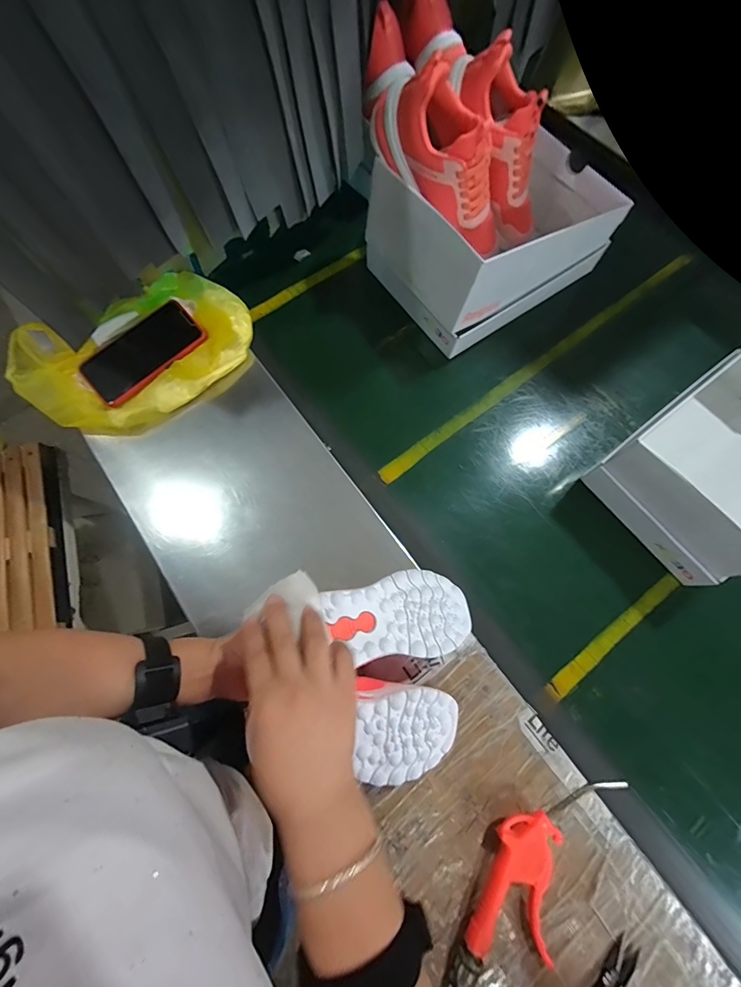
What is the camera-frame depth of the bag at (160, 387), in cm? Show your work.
Edges: (16, 393), (249, 309)
True size parallel to the image plane ≈ 35.7 cm
Apparent size = √((249 − 16)² + (393 − 309)²) = 248 px
Focal length ≈ 370 px
Depth = focal length × true size ÷ apparent size = 370 × 35.7 ÷ 248 = 53.3 cm
